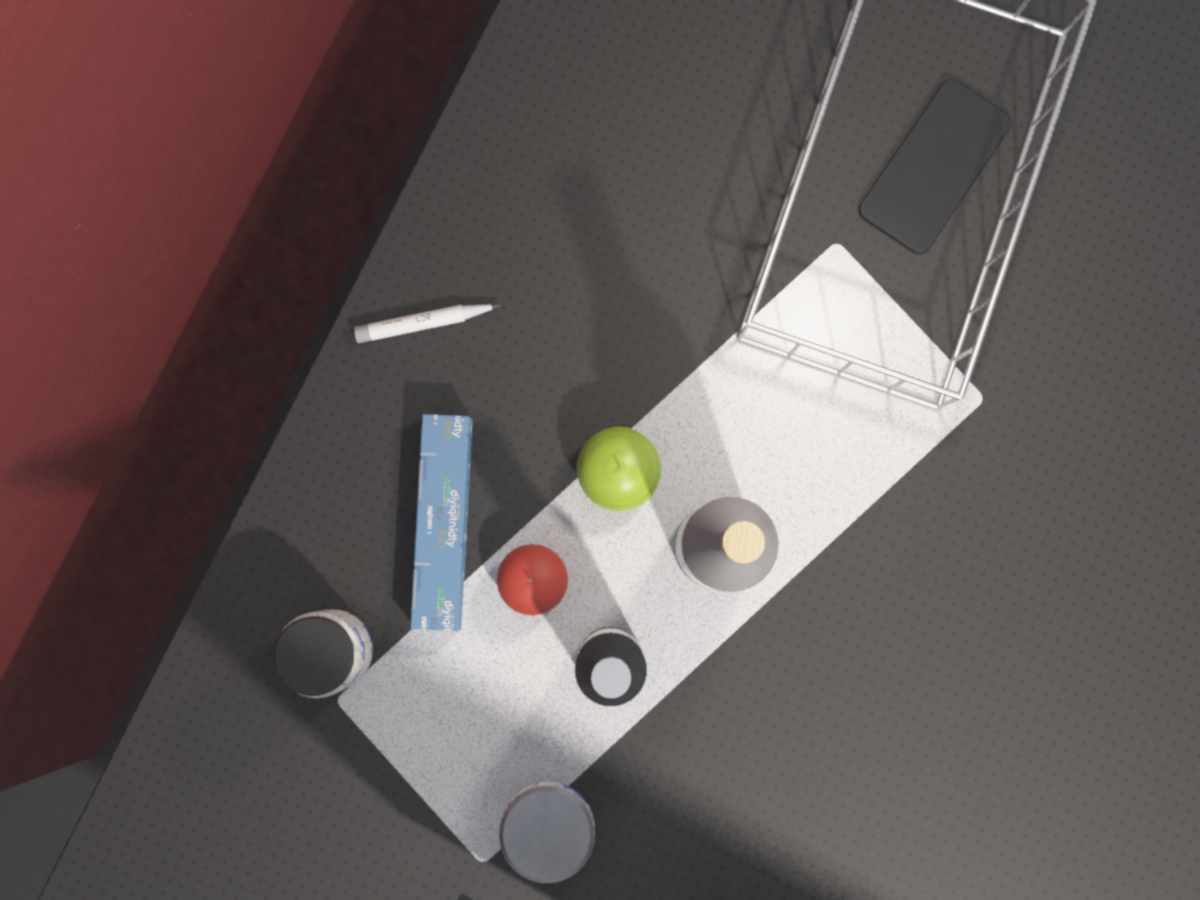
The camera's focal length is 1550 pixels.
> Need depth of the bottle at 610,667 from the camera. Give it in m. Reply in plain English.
The depth of the bottle at 610,667 is 1.19m.
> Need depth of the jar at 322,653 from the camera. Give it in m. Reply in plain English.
The depth of the jar at 322,653 is 1.32m.
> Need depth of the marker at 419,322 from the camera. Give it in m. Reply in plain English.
The depth of the marker at 419,322 is 1.43m.
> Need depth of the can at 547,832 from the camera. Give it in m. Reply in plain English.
The depth of the can at 547,832 is 1.37m.
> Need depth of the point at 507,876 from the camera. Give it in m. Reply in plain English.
The depth of the point at 507,876 is 1.40m.
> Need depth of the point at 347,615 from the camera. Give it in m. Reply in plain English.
The depth of the point at 347,615 is 1.39m.
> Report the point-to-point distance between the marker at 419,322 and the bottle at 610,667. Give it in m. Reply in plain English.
Going straight from the marker at 419,322 to the bottle at 610,667 covers 0.41m.
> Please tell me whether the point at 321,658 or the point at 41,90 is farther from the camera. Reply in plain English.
Checking the point at 321,658 against the point at 41,90, the farther from the camera turns out to be the point at 321,658.
